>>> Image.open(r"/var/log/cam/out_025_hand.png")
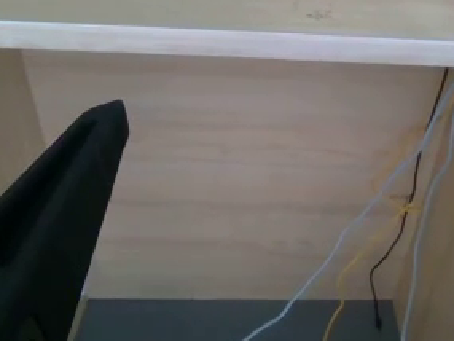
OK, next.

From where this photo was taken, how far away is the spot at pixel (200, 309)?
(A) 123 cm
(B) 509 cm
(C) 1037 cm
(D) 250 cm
(A) 123 cm
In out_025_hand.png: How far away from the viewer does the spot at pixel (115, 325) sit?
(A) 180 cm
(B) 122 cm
(B) 122 cm
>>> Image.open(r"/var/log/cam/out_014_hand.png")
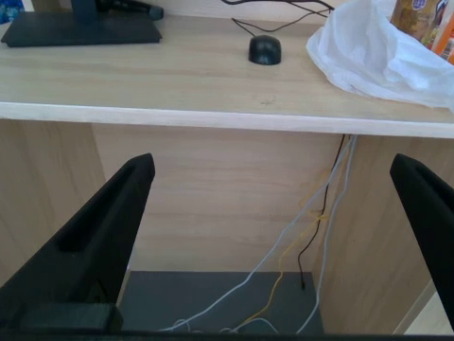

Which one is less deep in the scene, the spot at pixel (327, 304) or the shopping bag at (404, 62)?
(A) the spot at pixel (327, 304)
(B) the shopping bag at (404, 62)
(B) the shopping bag at (404, 62)
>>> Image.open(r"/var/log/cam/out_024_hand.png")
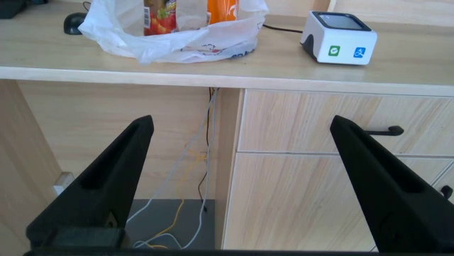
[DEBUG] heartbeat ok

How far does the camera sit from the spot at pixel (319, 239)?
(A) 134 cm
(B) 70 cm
(B) 70 cm
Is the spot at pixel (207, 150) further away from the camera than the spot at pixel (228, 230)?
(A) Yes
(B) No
(A) Yes
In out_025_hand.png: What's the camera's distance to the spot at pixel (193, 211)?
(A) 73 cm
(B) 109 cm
(B) 109 cm
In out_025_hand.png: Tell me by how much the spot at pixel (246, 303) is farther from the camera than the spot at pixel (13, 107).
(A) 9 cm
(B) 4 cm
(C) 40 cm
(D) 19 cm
(C) 40 cm
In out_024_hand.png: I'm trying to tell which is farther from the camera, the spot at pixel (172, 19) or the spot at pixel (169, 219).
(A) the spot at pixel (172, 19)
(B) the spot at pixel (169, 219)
(B) the spot at pixel (169, 219)
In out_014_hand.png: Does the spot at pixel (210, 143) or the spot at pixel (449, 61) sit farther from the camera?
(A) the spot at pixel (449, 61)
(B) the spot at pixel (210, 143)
(B) the spot at pixel (210, 143)
